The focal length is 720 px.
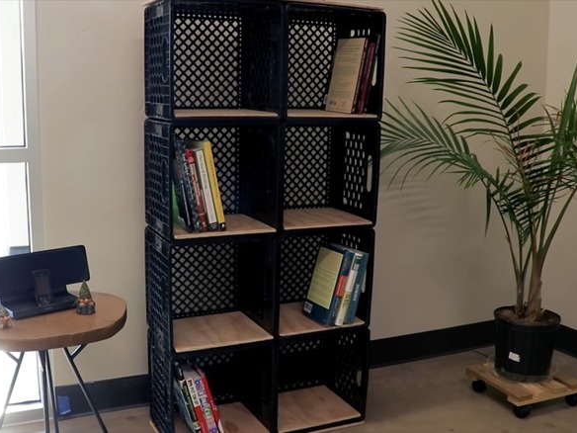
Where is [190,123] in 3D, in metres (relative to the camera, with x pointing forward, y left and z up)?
(2.33, 0.32, 0.30)

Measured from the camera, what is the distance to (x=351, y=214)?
111 inches

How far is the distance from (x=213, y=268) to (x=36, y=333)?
903 mm

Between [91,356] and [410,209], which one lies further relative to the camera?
[410,209]

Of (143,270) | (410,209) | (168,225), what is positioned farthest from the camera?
(410,209)

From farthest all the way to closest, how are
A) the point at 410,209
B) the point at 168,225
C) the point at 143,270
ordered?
1. the point at 410,209
2. the point at 143,270
3. the point at 168,225

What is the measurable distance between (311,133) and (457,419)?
1267 mm

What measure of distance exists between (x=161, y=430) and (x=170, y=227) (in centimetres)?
80

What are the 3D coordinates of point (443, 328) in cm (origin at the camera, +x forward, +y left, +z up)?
(349, -74, -54)

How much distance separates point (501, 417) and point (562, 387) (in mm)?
301

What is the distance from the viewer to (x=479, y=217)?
347 cm

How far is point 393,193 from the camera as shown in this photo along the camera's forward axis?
127 inches

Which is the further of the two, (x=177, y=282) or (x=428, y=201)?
(x=428, y=201)

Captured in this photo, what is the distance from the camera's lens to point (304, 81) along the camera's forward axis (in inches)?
113

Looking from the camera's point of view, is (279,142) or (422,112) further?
(422,112)

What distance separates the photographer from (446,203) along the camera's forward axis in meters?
3.38

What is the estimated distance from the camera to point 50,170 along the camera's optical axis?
8.46 feet

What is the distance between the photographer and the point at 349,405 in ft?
9.41

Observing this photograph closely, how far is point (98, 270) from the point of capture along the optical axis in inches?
106

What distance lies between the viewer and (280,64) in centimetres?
241

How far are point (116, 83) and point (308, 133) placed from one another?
0.78 m

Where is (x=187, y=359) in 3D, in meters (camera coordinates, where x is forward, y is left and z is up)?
(2.55, 0.36, -0.50)

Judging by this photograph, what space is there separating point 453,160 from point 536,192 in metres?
0.35
